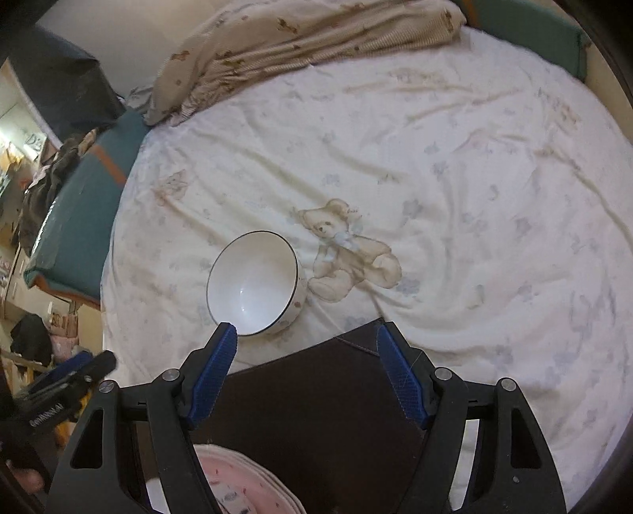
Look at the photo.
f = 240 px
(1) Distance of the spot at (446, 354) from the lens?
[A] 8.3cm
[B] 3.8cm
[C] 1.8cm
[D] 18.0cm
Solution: D
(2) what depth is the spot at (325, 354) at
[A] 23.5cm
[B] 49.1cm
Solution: A
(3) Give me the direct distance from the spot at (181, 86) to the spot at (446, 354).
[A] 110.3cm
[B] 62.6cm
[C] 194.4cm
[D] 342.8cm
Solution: A
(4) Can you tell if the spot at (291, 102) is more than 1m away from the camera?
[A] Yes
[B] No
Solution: B
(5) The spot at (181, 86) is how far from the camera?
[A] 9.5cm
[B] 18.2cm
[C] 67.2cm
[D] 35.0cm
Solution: C
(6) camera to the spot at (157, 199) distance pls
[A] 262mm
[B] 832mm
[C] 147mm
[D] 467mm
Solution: D
